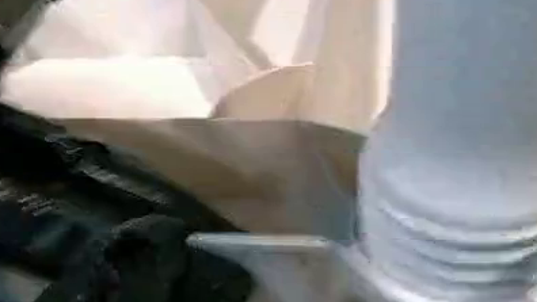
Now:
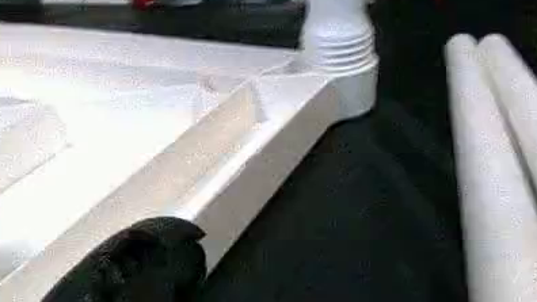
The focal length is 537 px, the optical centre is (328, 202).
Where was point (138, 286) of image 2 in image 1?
on the gripper
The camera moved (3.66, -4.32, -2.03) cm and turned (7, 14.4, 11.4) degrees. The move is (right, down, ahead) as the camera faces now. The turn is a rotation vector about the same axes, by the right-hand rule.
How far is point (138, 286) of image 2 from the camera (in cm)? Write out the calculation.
In image 1: it moves with the camera, so can't triangulate
Depth by eye: about 7.9 cm
